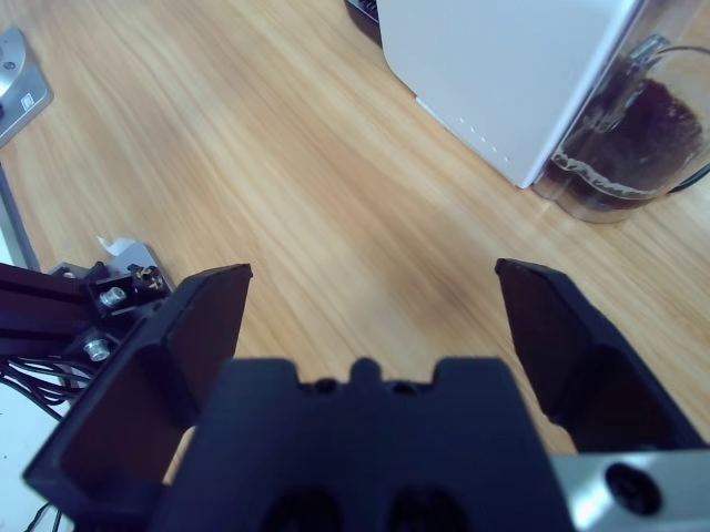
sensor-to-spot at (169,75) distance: 34.5cm
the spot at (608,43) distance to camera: 13.2cm
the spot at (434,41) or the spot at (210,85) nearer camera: the spot at (434,41)
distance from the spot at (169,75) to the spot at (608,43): 39.3cm
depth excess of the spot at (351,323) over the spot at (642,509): 21.0cm
